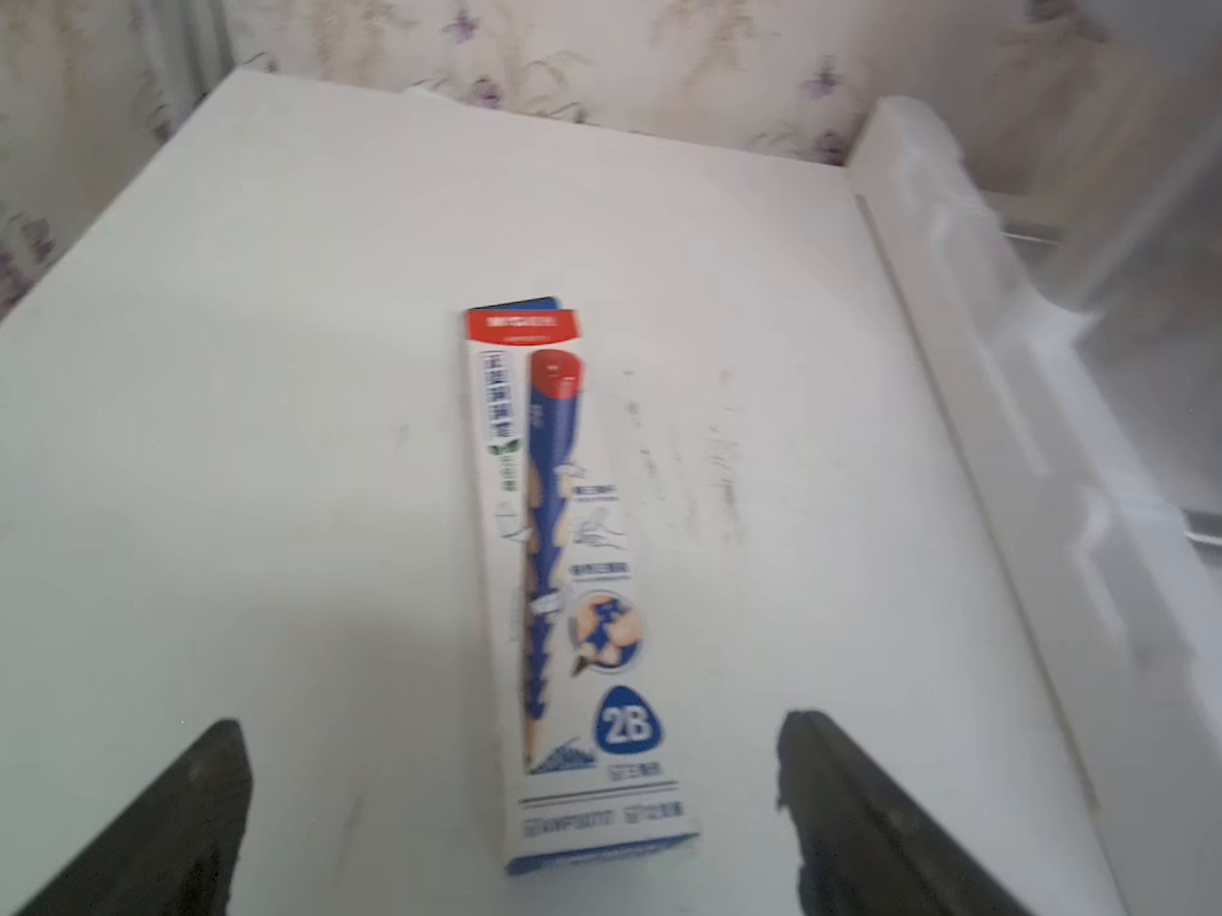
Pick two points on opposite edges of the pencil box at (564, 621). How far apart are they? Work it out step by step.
Actual size ≈ 17.6 cm
Edges: (512, 302), (603, 854)
Size in the image = √((603 - 512)² + (854 - 302)²) = 559 px
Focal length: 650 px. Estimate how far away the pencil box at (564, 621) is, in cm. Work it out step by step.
Depth = focal length · actual size / size in the image = 650 · 17.6 / 559 = 20.5 cm
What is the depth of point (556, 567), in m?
0.195
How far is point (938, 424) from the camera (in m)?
0.263
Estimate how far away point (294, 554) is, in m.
0.206
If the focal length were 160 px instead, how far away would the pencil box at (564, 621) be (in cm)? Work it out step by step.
Depth = focal length · actual size / size in the image = 160 · 17.6 / 559 = 5.0 cm
